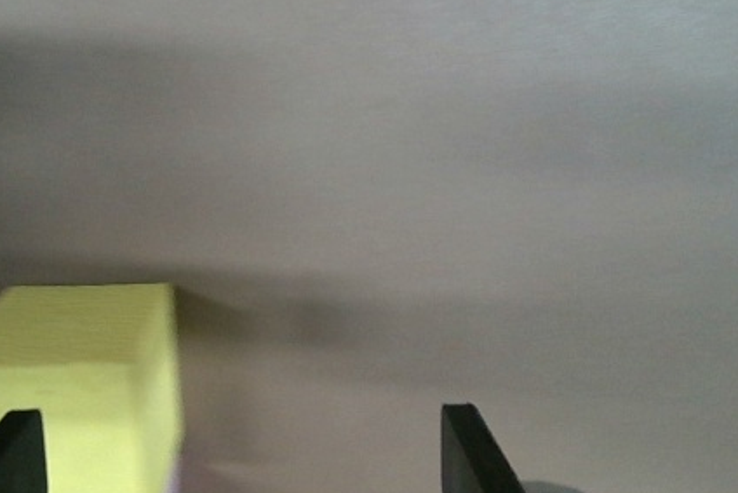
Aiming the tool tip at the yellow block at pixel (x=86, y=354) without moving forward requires five centimetres left and zero centimetres up.
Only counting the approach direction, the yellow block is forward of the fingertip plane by three centimetres.
